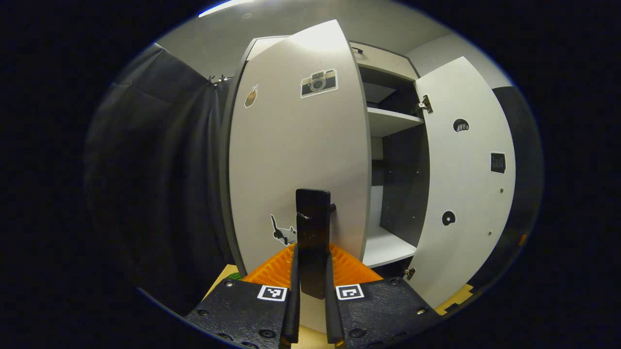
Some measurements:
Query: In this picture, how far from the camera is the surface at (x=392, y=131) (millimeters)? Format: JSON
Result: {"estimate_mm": 449}
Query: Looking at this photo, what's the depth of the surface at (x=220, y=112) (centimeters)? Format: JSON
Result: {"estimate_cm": 74}
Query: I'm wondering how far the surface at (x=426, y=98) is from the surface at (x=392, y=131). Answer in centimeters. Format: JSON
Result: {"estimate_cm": 19}
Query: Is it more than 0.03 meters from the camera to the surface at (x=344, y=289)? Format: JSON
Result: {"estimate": true}
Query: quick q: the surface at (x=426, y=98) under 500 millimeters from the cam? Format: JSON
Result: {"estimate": true}
